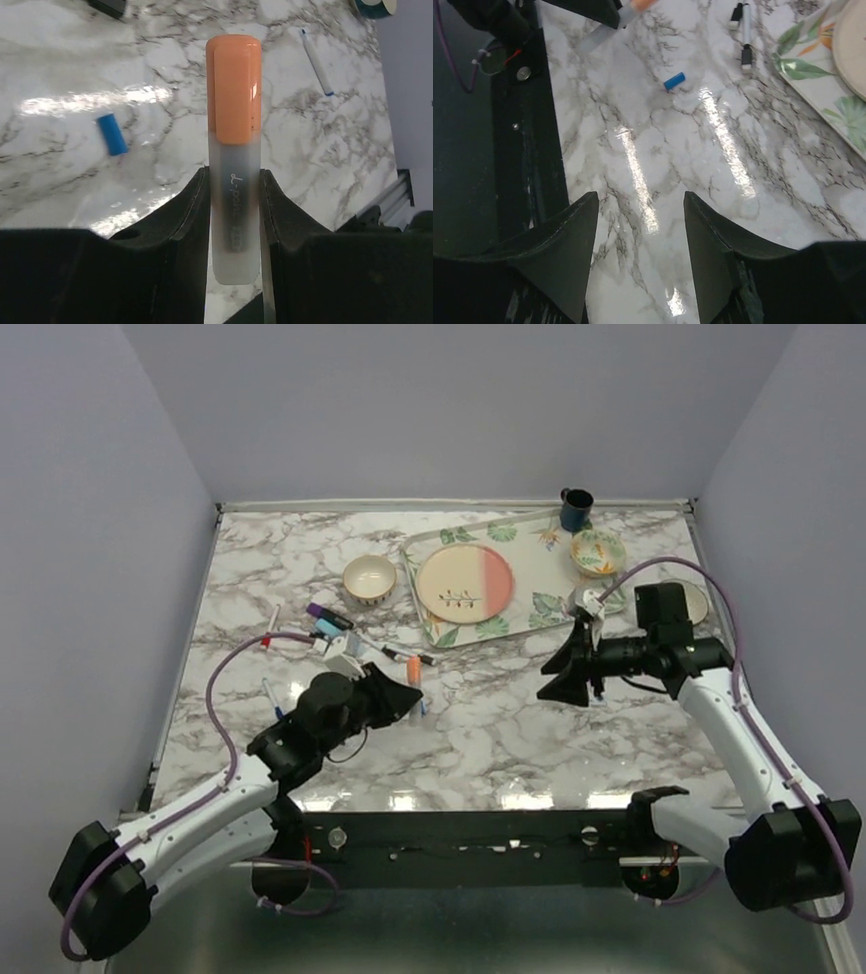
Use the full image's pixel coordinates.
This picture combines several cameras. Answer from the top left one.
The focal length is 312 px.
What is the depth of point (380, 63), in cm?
68.6
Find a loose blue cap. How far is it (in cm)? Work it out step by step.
Pixel: (112, 134)
Edge pixels: (104, 116), (119, 154)
Size in pixels = √((119 - 104)² + (154 - 116)²) = 41 px
Physical size ≈ 3.0 cm
Distance from the camera = focal length × physical size / size in pixels = 312 × 3.0 / 41 = 22.8 cm
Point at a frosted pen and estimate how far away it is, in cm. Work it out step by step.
Pixel: (234, 248)
Edge pixels: (233, 34), (233, 284)
Size in pixels = 284 - 34 = 250 px
Physical size ≈ 11.7 cm
Distance from the camera = focal length × physical size / size in pixels = 312 × 11.7 / 250 = 14.6 cm
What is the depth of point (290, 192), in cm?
39.6
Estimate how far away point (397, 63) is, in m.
0.71
